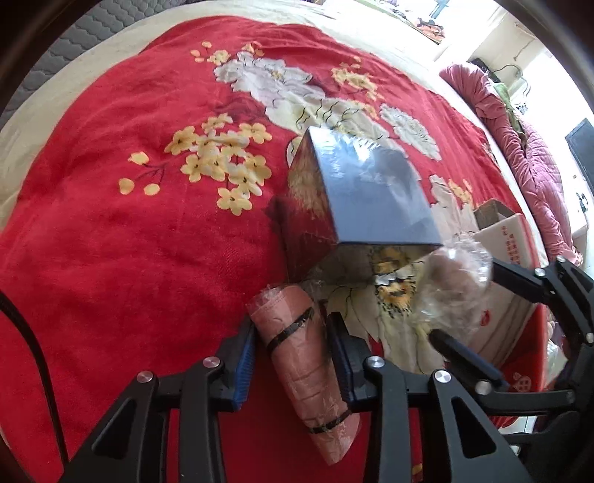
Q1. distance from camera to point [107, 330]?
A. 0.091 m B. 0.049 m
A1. A

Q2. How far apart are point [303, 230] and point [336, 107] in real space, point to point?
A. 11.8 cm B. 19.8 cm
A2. B

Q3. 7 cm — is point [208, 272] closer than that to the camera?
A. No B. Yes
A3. A

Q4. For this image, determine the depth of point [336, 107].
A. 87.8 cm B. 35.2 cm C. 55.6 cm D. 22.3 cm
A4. D

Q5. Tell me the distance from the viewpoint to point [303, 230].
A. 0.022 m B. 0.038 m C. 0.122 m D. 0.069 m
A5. C

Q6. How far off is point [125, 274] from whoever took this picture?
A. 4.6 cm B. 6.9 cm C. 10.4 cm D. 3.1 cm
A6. C

